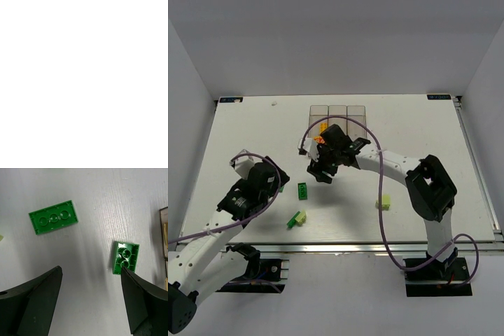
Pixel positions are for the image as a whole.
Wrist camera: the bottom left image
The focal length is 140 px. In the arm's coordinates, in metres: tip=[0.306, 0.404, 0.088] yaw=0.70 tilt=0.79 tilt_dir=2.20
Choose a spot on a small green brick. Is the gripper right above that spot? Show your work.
Small green brick: pixel (125, 257)
Where the gripper would land: (90, 260)
Offset right in the picture ≈ 0.051 m
Offset up in the picture ≈ 0.007 m
Picture right, in the arm's axes = (cos(yaw), sin(yaw)) = (cos(0.70), sin(0.70)) = (0.765, 0.644)
Picture up, in the arm's axes = (-sin(yaw), cos(yaw)) = (-0.644, 0.765)
Move = offset right · picture right + offset up · picture up = 0.051 · (0.765, 0.644) + 0.007 · (-0.644, 0.765) = (0.035, 0.038) m
Goal = tip + move = (0.306, 0.404) + (0.035, 0.038) = (0.341, 0.442) m
Distance to move = √(0.035² + 0.038²) = 0.052 m
Lined up (within 0.02 m)? 0.052 ≥ 0.02, so no
